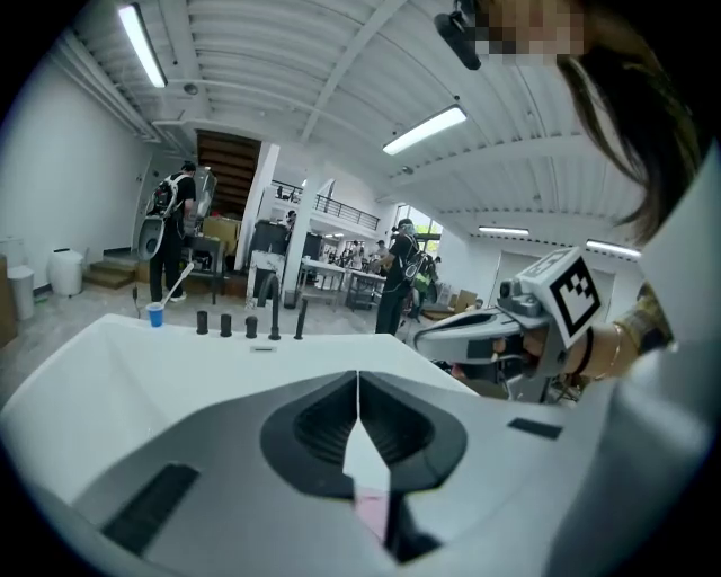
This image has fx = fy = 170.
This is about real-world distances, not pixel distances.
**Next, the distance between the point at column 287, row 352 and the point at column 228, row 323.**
0.26 m

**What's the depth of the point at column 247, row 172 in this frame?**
2.57 m

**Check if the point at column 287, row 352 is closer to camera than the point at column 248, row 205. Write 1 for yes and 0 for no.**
1

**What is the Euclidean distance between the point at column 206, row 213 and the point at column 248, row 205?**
0.79 m

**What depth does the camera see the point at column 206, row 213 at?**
2.11 m

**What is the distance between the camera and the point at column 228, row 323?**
0.55 m

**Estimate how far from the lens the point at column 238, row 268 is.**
2.40 m

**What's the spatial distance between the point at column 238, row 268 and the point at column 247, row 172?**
1.94 m

